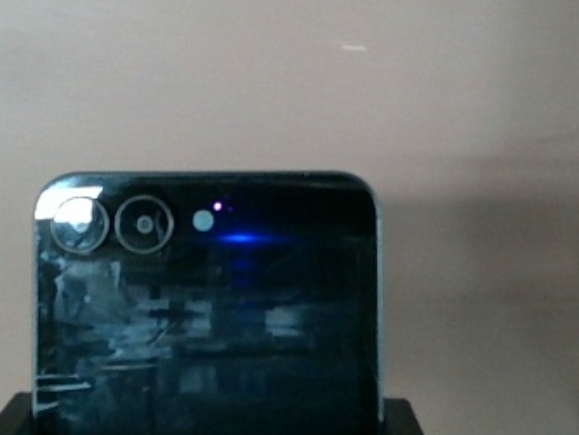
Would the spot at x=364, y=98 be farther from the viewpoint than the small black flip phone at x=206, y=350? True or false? true
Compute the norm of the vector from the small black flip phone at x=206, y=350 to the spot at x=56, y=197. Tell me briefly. Approximately 1.8 inches.
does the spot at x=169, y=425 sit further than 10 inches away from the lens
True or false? false
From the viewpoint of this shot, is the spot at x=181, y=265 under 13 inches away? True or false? true
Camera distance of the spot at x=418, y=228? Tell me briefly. Looks like 15.6 inches.
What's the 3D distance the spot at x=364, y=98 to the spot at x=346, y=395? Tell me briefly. Roughly 10.1 inches in a straight line.
